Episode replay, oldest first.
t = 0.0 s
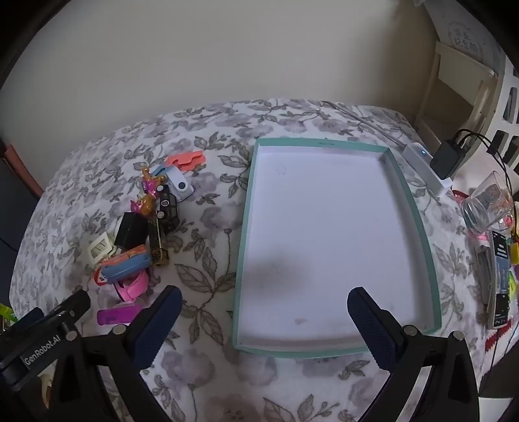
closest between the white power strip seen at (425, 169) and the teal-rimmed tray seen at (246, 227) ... the teal-rimmed tray
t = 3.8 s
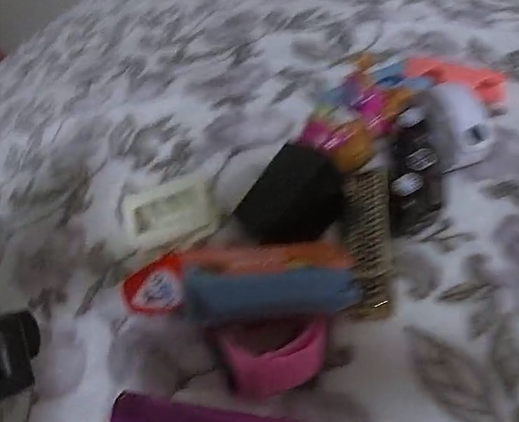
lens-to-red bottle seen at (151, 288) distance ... 20.7 centimetres
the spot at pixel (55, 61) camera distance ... 53.4 centimetres
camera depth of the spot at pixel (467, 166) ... 22.9 centimetres
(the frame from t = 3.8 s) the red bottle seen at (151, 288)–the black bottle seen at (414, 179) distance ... 13.7 centimetres
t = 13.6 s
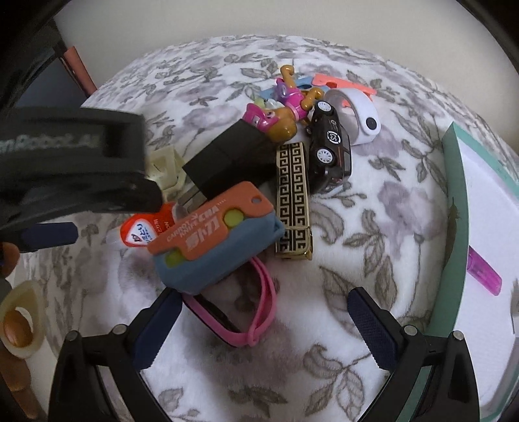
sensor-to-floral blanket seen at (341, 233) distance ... 12.3 centimetres
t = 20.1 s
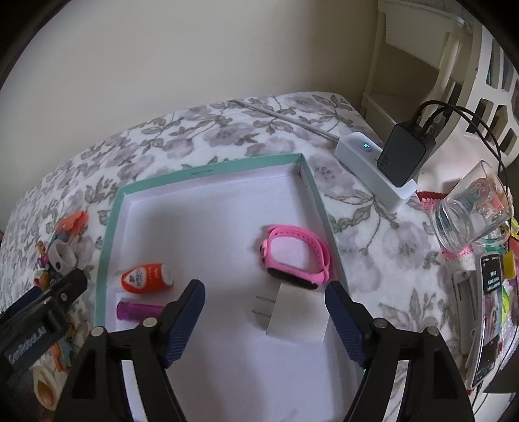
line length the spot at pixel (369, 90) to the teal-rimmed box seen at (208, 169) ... 42.8 centimetres
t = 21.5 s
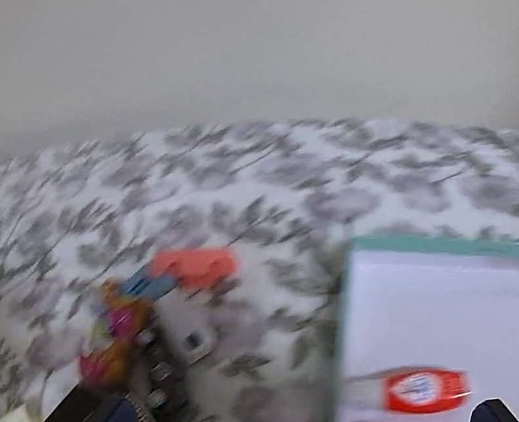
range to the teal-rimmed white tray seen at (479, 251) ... 27.2 centimetres
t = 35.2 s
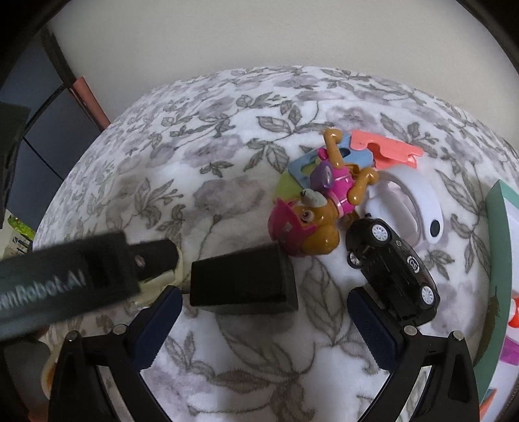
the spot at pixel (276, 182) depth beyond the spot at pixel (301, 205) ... 5.2 centimetres
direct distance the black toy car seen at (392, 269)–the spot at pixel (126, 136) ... 49.0 centimetres
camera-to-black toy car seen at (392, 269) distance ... 8.5 centimetres
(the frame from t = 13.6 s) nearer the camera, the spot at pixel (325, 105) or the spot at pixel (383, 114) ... the spot at pixel (325, 105)
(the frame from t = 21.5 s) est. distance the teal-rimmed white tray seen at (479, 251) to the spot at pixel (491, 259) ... 1.4 centimetres
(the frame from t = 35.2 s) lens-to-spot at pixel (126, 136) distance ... 32.5 centimetres
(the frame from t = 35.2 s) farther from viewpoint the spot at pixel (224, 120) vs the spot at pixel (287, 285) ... the spot at pixel (224, 120)
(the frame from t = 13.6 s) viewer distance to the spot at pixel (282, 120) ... 12.5 centimetres
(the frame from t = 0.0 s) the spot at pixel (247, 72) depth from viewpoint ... 38.1 centimetres
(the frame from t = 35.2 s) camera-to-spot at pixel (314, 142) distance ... 17.6 centimetres
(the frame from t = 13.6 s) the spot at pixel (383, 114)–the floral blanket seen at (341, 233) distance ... 15.4 centimetres
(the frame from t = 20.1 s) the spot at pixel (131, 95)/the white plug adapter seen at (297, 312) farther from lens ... the spot at pixel (131, 95)
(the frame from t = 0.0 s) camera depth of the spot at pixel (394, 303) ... 18.3 centimetres
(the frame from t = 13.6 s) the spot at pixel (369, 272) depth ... 11.2 centimetres
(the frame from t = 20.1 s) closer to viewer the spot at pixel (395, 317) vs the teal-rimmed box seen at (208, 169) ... the spot at pixel (395, 317)
